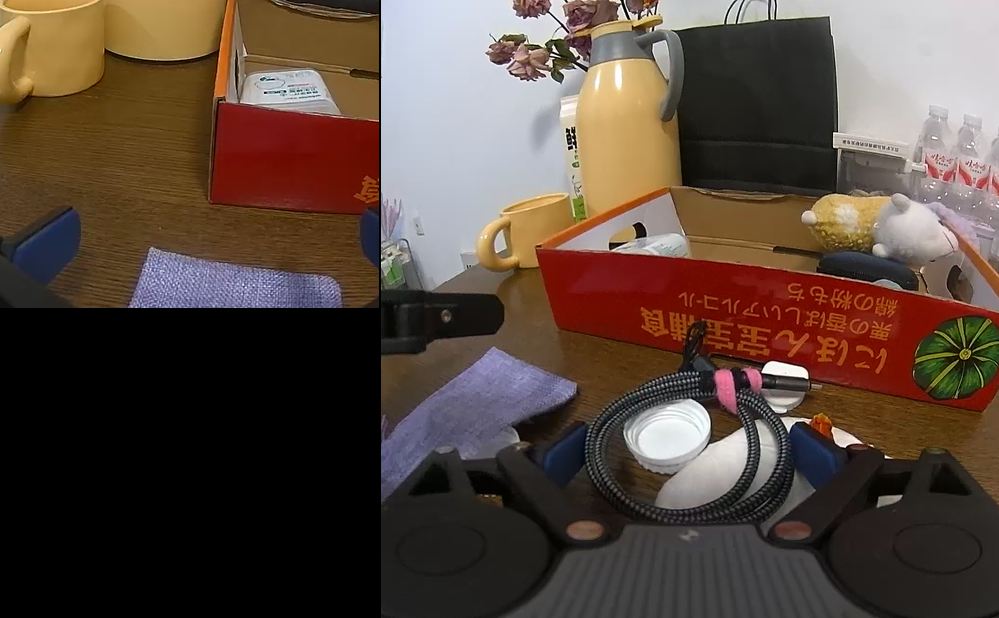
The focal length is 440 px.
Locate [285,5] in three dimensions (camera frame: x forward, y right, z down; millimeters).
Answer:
(407, 94, -145)

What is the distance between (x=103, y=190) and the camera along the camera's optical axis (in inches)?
10.78

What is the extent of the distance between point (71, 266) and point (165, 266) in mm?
50

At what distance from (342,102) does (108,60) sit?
0.764 feet

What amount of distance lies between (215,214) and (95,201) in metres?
0.073

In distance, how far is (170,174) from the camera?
0.291m

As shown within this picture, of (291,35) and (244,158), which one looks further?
(291,35)

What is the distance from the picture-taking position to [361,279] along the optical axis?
218 mm

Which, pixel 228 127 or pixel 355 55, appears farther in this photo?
pixel 355 55

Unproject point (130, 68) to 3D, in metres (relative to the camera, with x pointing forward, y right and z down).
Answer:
(0.420, -0.058, -0.082)

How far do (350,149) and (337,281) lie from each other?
0.072m

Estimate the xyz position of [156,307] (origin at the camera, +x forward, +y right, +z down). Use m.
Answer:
(0.197, -0.016, 0.072)

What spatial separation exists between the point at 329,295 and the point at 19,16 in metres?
0.293

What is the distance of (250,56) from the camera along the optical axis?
17.40 inches

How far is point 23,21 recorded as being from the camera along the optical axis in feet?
1.032

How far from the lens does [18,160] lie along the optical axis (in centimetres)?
29.2

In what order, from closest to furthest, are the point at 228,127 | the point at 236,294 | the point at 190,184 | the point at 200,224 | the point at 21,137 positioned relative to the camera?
the point at 236,294 → the point at 228,127 → the point at 200,224 → the point at 190,184 → the point at 21,137

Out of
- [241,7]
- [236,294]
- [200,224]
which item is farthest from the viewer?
[241,7]

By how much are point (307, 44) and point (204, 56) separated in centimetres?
10.7

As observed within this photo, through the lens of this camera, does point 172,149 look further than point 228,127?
Yes

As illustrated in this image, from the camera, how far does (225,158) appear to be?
24.3cm

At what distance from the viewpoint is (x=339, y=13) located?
40.4 cm

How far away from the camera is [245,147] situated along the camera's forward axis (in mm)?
237
